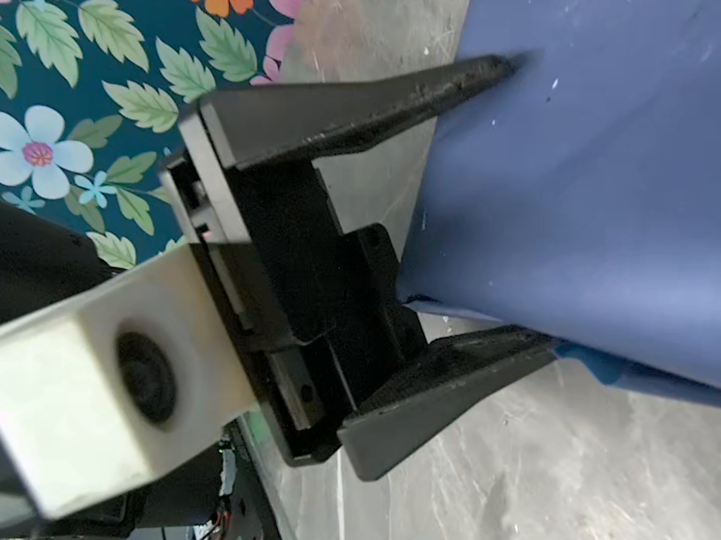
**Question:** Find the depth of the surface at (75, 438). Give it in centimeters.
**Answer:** 9 centimeters

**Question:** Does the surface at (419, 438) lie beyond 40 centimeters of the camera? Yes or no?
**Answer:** No

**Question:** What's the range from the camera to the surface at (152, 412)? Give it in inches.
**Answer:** 4 inches

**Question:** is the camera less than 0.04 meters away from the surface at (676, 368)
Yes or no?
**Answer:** No

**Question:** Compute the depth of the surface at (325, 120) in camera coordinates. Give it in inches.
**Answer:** 6 inches

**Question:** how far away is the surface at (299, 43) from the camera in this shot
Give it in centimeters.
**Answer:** 57 centimeters

